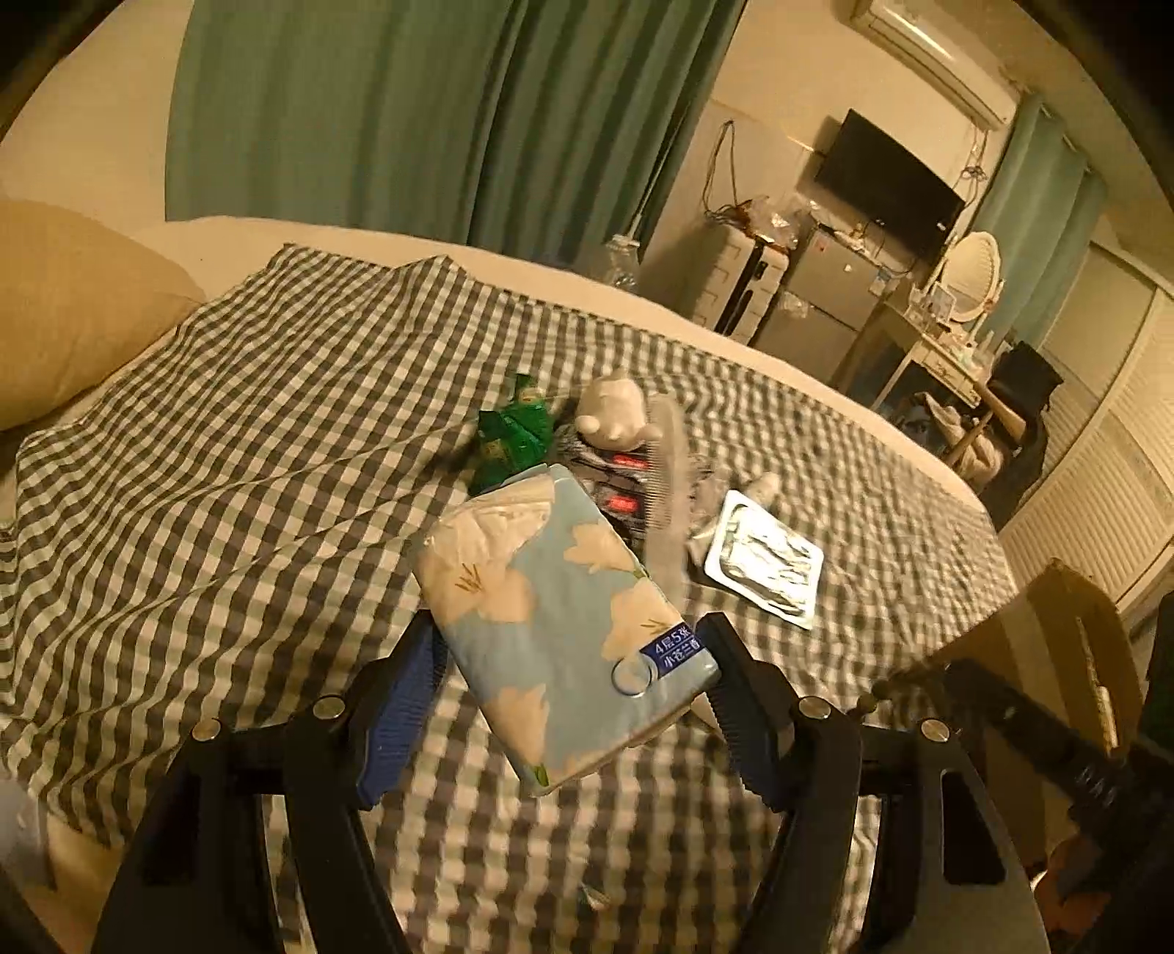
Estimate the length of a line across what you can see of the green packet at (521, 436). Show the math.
Actual span ~ 4.7 cm
Edge pixels: (477, 431), (552, 441)
Apparent span = sqrt((552 - 477)**2 + (441 - 431)**2) = 76 px
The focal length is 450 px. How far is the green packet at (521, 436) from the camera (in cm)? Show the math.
Depth = focal length * actual span / apparent span = 450 * 4.7 / 76 = 27.8 cm
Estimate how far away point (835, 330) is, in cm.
153.6
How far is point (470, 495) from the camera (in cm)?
27.8
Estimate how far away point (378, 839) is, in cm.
14.0
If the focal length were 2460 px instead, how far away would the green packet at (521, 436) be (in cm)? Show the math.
Depth = focal length * actual span / apparent span = 2460 * 4.7 / 76 = 152.1 cm
